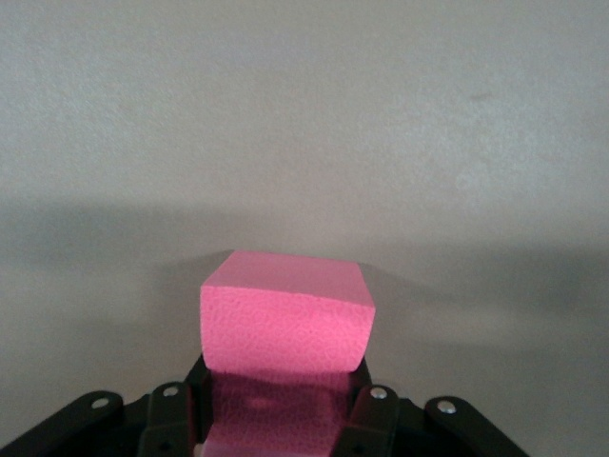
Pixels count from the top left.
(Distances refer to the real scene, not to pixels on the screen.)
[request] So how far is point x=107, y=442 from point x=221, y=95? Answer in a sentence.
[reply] My estimate is 14.3 cm.
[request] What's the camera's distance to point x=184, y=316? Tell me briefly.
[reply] Depth: 18.8 cm.
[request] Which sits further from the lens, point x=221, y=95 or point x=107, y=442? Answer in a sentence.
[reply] Point x=221, y=95 is more distant.
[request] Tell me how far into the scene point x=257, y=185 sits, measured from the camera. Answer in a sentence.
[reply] That's 18.0 cm.
